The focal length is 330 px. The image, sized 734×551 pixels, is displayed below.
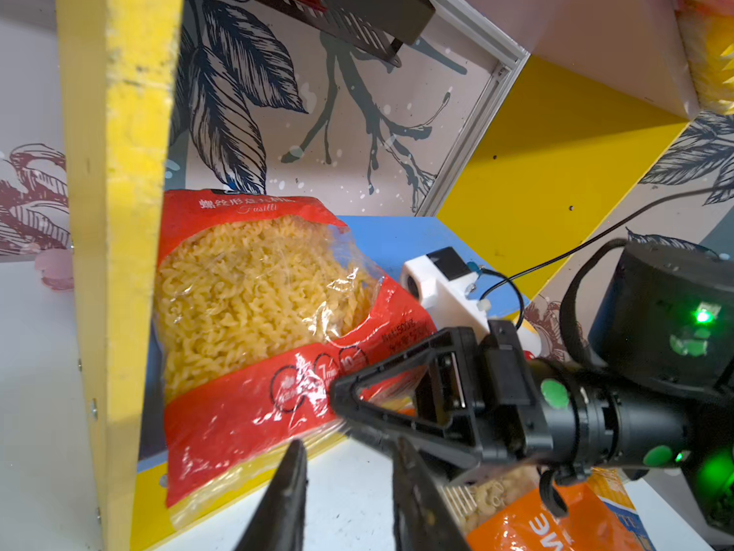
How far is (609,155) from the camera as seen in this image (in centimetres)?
41.2

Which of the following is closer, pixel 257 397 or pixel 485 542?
pixel 257 397

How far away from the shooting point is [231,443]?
15.5 centimetres

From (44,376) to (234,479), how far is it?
0.828ft

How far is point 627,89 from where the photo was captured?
0.37 meters

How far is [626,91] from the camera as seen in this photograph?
0.38 m

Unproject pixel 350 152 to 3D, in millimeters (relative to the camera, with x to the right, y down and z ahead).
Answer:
(-32, -214, 608)

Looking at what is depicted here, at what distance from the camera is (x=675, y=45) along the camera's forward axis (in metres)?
0.22

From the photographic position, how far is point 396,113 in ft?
2.01

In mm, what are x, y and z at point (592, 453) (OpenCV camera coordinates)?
(120, 89, 190)

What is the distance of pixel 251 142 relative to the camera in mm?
482

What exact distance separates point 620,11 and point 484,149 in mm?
328

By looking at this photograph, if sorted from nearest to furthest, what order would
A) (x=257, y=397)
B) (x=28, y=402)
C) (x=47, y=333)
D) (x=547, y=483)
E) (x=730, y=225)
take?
(x=257, y=397) < (x=547, y=483) < (x=28, y=402) < (x=47, y=333) < (x=730, y=225)

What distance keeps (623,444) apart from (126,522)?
278 millimetres

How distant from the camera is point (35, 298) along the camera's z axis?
0.33 meters

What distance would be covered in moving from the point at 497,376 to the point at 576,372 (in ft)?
0.22

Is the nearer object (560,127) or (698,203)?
(560,127)

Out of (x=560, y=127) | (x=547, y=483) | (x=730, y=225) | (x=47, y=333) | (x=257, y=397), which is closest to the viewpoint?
(x=257, y=397)

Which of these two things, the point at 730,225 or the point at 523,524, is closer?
the point at 523,524

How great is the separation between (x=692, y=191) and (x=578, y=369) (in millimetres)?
509

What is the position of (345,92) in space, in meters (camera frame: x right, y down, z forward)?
(-0.037, -0.278, 0.525)

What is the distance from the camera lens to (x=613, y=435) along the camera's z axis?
191 millimetres

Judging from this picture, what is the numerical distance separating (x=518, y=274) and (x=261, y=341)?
0.41 metres
